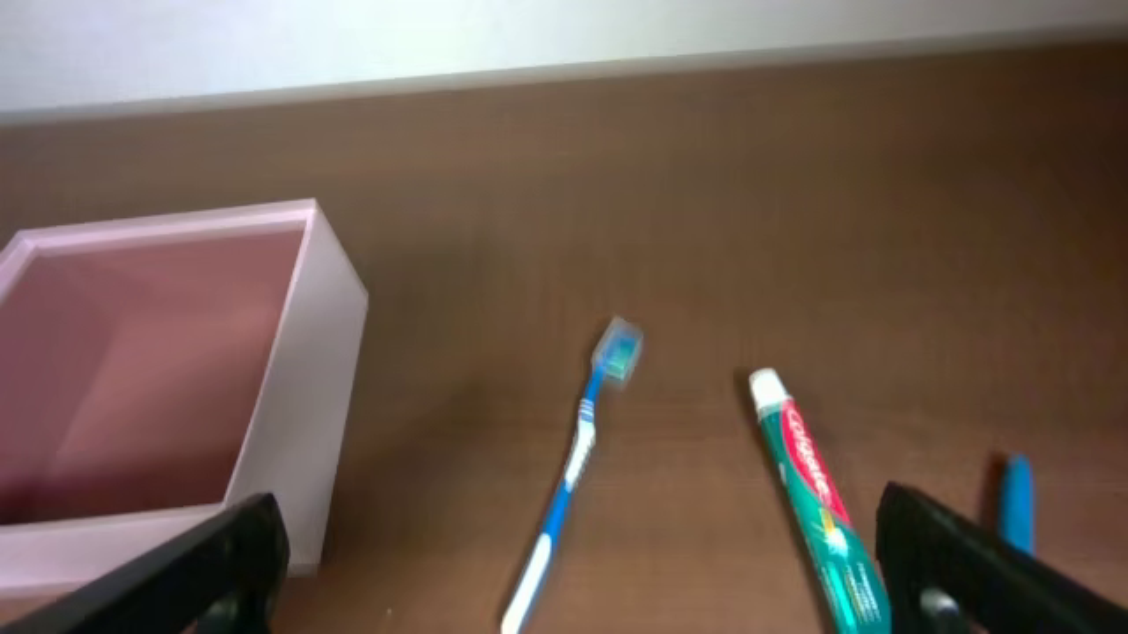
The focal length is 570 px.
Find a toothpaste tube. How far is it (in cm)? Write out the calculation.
Position in the image: (829, 543)
Edge pixels: (794, 511), (837, 495)
Apparent size = √((837 - 794)² + (511 - 495)²) = 46 px
Real size ≈ 2.3 cm
Depth = focal length · real size / apparent size = 570 · 2.3 / 46 = 28.5 cm
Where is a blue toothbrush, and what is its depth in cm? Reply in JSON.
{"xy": [621, 344], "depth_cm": 36.5}
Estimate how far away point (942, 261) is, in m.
0.397
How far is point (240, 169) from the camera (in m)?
0.539
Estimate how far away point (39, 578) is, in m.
0.294
